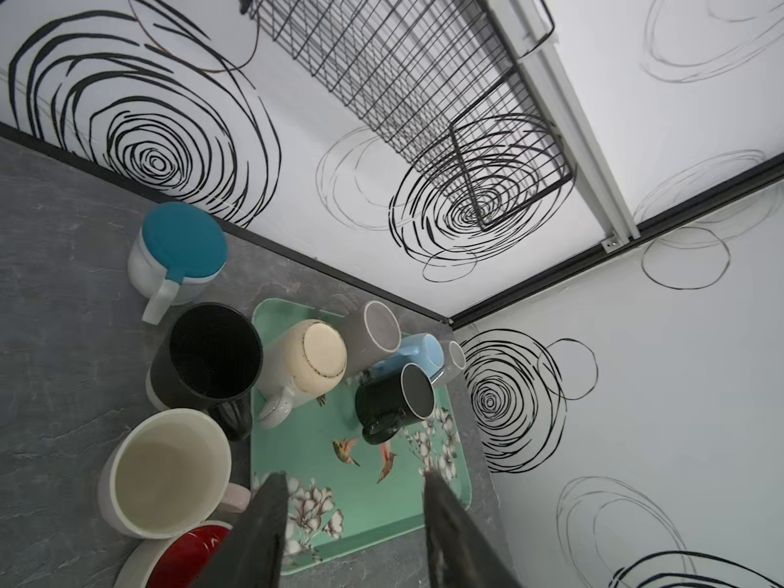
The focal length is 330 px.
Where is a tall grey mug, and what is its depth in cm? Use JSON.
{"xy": [455, 362], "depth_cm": 59.0}
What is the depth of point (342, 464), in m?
0.459
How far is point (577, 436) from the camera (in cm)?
67.2
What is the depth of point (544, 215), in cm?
62.2
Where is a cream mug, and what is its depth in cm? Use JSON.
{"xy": [305, 360], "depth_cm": 37.0}
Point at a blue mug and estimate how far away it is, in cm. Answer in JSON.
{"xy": [419, 350], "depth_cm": 53.1}
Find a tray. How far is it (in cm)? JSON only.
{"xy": [370, 511], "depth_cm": 46.0}
